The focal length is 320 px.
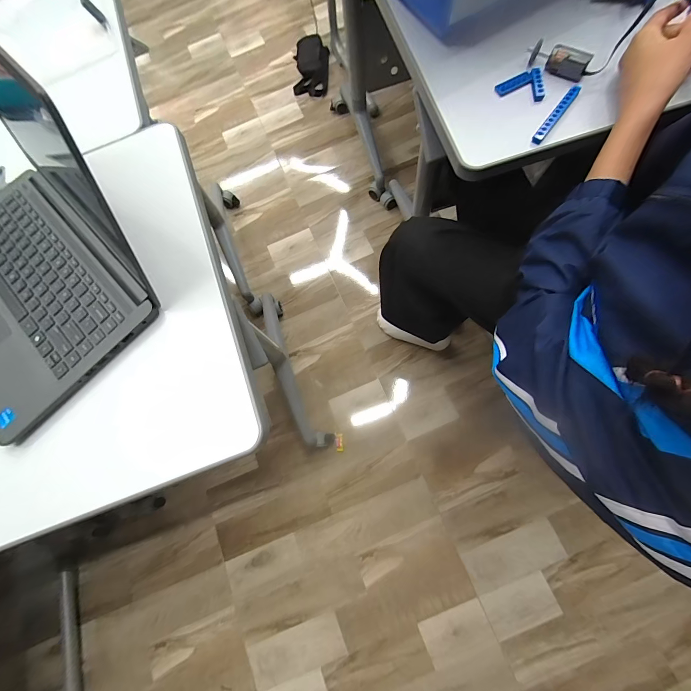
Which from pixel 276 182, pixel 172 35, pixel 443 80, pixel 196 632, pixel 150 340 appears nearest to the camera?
pixel 150 340

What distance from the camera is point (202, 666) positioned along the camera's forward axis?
0.806 m

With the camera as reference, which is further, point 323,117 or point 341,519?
point 323,117

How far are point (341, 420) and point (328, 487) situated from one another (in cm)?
18.8

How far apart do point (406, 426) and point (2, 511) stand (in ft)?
2.606

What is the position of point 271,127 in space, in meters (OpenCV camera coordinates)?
(-0.289, -0.852, 1.237)

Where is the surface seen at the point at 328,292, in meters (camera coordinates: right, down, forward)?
(-0.058, -0.179, 1.064)

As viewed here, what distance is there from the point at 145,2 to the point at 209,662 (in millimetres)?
2671

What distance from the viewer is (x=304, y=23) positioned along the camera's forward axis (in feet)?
4.451

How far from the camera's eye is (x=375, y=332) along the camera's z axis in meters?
0.993

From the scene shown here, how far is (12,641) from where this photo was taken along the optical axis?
0.899 meters

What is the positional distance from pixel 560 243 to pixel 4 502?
690 mm

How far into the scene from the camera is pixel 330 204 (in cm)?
116.1

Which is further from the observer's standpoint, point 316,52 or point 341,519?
point 316,52

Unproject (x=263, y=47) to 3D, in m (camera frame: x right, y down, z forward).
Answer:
(-0.358, -1.303, 1.380)

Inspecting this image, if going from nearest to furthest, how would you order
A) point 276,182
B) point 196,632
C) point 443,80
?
point 443,80 < point 196,632 < point 276,182

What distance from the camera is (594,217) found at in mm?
359

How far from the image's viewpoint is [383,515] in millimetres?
865

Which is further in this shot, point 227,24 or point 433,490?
point 227,24

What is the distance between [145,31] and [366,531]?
2.162m

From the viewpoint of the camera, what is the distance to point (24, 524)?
13.07 inches

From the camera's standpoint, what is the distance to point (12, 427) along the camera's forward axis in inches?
13.91

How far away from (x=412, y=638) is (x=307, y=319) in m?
0.909
